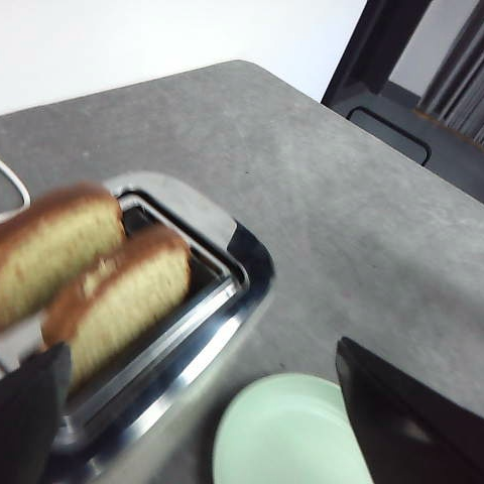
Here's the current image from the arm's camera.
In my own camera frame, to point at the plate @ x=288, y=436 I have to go down.
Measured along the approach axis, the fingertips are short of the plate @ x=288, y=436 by 248 millimeters.
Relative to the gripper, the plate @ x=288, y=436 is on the right.
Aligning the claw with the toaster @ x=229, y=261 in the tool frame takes 16 millimeters right and 57 millimeters down.
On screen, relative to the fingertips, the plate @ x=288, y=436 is lower.
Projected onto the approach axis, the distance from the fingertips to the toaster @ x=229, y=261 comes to 198 millimeters.
